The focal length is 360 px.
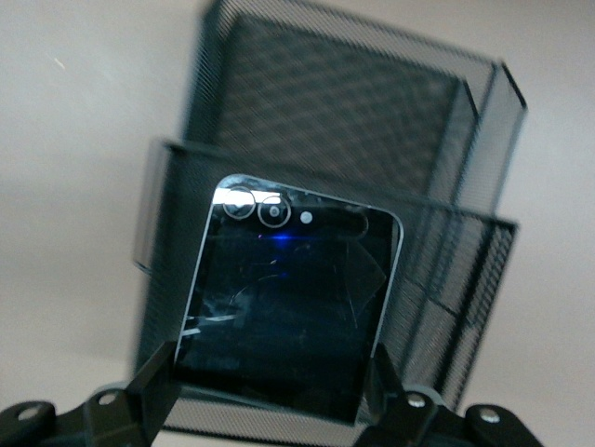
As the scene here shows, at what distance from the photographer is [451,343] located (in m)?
0.29

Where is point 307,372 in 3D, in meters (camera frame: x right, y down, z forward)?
(0.003, 0.057, 0.139)

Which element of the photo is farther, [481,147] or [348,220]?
[481,147]

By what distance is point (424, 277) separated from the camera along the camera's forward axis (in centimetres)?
37.4

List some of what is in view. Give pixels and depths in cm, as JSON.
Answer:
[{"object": "black phone", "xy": [284, 307], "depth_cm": 13.9}]

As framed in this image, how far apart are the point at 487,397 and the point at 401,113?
0.37 m

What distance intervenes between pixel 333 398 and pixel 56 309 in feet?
1.20

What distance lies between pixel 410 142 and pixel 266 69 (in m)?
0.17

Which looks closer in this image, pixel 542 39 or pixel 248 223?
pixel 248 223

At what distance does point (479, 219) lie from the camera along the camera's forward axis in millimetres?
285

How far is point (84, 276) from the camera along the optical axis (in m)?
0.38

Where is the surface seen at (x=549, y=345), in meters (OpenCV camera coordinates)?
(0.319, 0.154, 0.455)

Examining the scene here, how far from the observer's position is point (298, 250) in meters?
0.14

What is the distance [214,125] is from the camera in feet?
1.19

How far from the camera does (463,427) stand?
102 mm

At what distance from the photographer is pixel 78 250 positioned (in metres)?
0.37

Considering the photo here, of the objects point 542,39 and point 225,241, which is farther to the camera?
point 542,39

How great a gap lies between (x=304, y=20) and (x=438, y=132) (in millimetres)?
181
